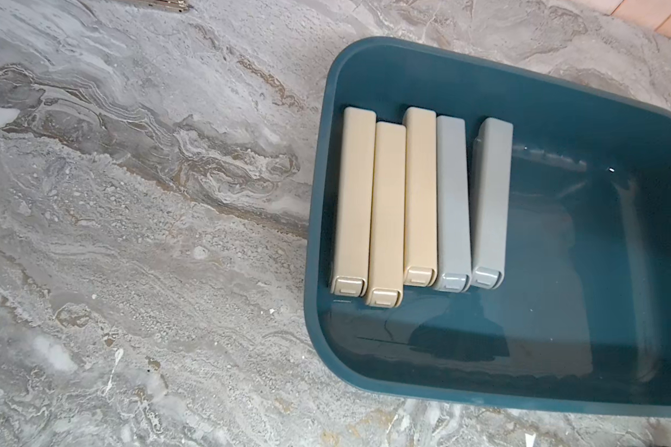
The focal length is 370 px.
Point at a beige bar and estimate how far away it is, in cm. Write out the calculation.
Location: (390, 139)
Edge pixels: (383, 306), (394, 124)
Size in pixels = √((394 − 383)² + (306 − 124)²) = 182 px
Actual size ≈ 13.9 cm
Distance = focal length × actual size / size in pixels = 370 × 13.9 / 182 = 28.3 cm
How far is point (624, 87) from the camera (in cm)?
41.6
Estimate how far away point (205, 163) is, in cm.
30.2
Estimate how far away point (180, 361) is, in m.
0.26
